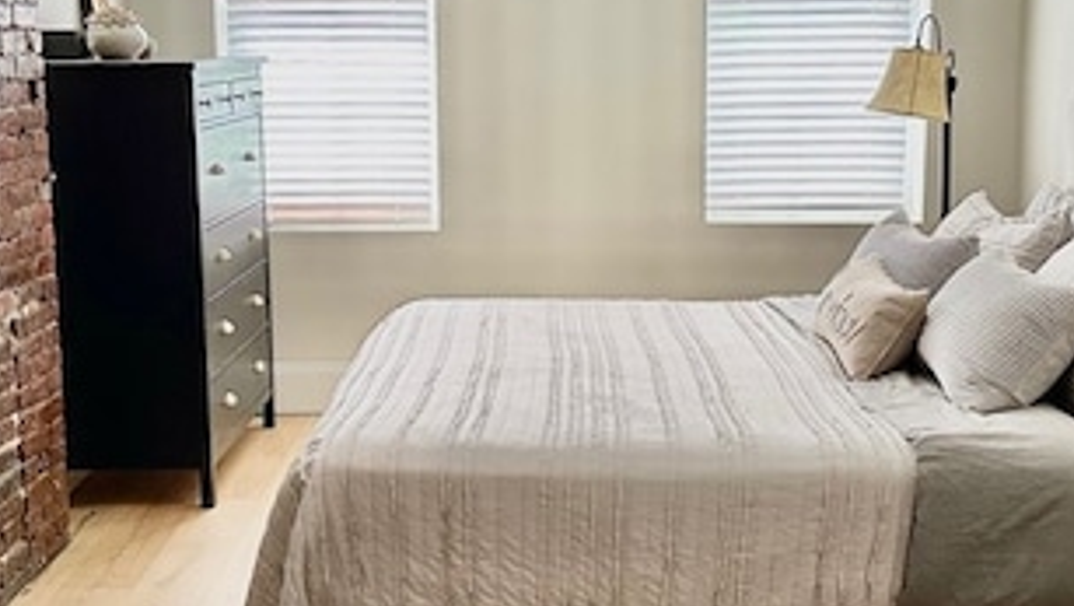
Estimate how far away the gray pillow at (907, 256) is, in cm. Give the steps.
Endpoints: (861, 238), (968, 262)
Real size: about 27.6 cm
Apparent size = sqrt((968 - 861)^2 + (262 - 238)^2) = 110 px
Focal length: about 1450 px
Distance from the camera = focal length * real size / apparent size = 1450 * 27.6 / 110 = 363.8 cm
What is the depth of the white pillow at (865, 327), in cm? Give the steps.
Endpoints: (895, 281), (842, 373)
Real size: about 23.8 cm
Apparent size = sqrt((895 - 842)^2 + (373 - 281)^2) = 106 px
Distance from the camera = focal length * real size / apparent size = 1450 * 23.8 / 106 = 325.6 cm
